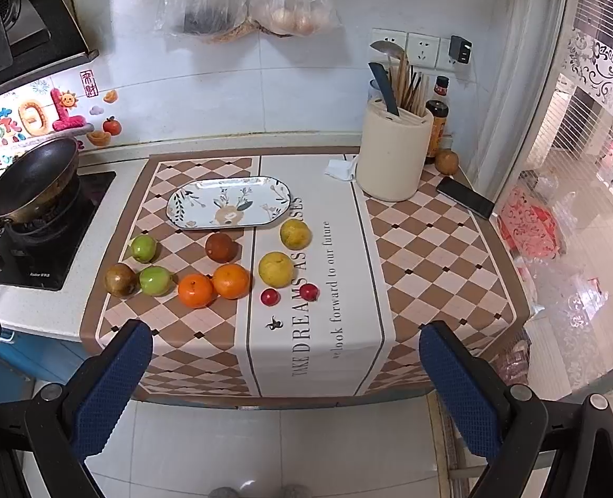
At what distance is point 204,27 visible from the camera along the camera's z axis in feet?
1.661

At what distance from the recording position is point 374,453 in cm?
104.3

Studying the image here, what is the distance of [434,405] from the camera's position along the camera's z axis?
1154mm

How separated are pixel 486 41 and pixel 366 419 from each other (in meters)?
1.323

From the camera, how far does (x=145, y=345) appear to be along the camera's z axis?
10.6 cm

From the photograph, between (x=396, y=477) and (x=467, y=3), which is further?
(x=396, y=477)

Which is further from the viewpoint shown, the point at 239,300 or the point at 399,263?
the point at 399,263

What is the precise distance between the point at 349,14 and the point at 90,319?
855 mm

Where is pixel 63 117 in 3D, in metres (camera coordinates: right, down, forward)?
(-0.713, -0.380, 0.698)

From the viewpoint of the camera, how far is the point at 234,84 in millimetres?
721

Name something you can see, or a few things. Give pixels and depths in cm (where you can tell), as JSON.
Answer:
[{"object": "sauce bottle", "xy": [437, 120]}, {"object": "oranges", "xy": [196, 291], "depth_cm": 53.1}]

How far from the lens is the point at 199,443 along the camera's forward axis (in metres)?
1.046

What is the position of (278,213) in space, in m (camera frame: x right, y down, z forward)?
(-0.059, -0.075, 0.686)

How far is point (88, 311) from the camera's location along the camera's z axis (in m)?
0.526

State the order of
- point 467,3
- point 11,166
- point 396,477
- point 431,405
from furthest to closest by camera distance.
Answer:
point 431,405
point 396,477
point 11,166
point 467,3

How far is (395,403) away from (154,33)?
4.808 feet

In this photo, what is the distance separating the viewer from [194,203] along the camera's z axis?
71.3cm

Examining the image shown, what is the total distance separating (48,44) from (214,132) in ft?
1.725
